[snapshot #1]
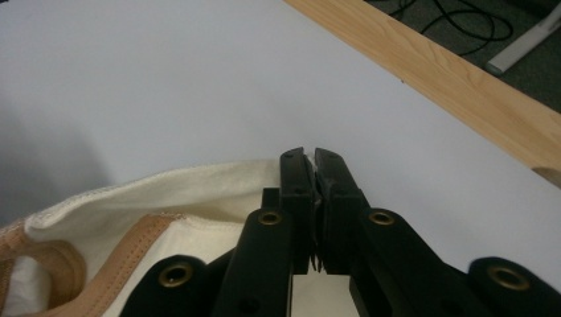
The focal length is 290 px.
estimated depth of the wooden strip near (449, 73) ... 30.6 cm
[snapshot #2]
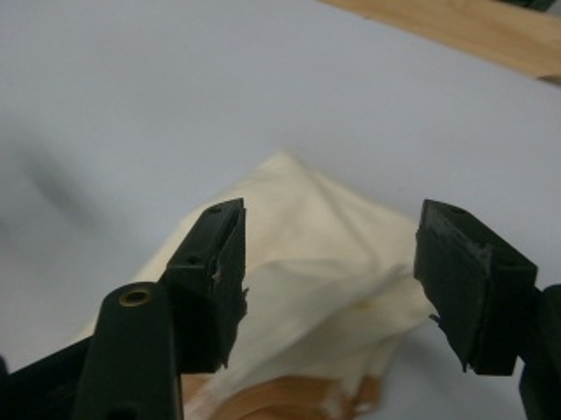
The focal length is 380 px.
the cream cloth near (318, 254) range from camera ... 20.2 cm
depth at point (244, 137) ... 25.5 cm
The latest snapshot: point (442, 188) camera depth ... 21.1 cm
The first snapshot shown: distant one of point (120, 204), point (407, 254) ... point (120, 204)
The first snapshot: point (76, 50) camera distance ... 30.0 cm
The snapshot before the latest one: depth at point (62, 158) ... 23.5 cm
